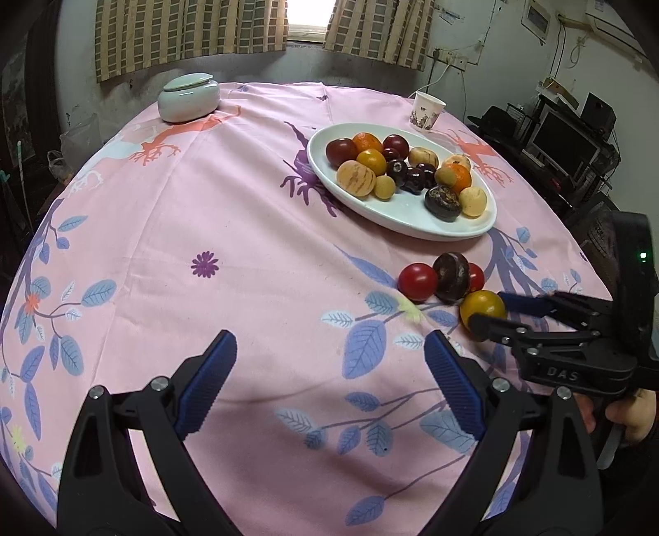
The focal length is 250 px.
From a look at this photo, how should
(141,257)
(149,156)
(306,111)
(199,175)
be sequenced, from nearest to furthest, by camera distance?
(141,257)
(199,175)
(149,156)
(306,111)

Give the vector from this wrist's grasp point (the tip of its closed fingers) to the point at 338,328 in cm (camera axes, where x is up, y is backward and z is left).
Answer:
(-1.3, -4.7, -0.7)

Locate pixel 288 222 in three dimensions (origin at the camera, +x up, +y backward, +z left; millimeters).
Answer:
(36, -232, 38)

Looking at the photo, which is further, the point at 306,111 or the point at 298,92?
the point at 298,92

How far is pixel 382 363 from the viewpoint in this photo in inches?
6.45

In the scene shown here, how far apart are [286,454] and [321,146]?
1.034 ft

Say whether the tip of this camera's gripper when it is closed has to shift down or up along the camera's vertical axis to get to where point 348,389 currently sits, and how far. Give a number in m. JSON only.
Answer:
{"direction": "down", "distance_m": 0.048}

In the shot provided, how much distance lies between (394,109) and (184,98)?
486 millimetres

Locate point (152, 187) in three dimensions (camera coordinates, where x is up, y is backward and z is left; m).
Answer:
(0.091, -0.244, 0.215)

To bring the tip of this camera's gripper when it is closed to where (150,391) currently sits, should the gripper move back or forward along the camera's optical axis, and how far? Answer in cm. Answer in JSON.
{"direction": "back", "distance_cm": 7.0}

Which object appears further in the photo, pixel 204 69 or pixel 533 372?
pixel 204 69

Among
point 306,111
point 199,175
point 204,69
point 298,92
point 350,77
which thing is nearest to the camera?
point 199,175

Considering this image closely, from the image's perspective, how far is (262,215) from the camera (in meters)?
0.24

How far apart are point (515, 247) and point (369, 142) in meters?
0.24

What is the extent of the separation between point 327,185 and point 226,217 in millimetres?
103

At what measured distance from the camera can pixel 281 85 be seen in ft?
1.77

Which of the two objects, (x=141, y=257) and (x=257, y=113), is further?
(x=257, y=113)

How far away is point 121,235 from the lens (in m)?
0.19

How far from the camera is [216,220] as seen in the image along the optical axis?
0.23 m

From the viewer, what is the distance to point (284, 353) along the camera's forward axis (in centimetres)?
15.9

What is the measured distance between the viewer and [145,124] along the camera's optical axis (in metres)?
0.36

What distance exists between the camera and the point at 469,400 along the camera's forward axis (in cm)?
6.7

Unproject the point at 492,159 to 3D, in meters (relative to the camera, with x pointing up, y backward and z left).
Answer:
(0.224, -0.437, -0.357)

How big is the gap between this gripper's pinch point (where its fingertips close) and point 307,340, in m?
0.04

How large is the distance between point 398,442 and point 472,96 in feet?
5.17

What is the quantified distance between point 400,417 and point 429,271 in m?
0.11

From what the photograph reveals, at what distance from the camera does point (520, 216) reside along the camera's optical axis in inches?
12.54
